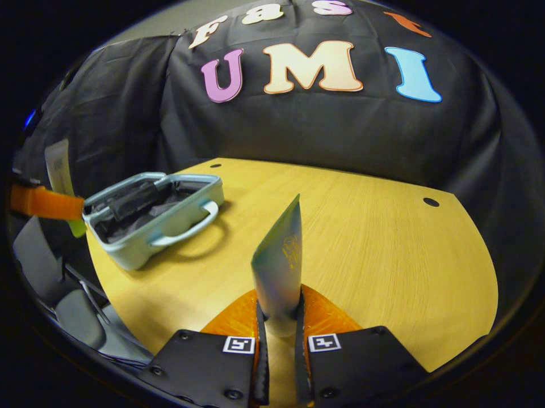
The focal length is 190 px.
> Say the depth of the spot at pixel (411,295).
179 mm.
> Which is closer to the camera if you compare the spot at pixel (244,217) and the spot at pixel (374,232)?
The spot at pixel (374,232).
> Estimate depth: the spot at pixel (373,174).
607 mm.
> Of the spot at pixel (304,327) and the spot at pixel (331,201), which sits deeper in the scene?
The spot at pixel (331,201).
> Depth of the spot at pixel (422,162) from the viewer?
485 mm.
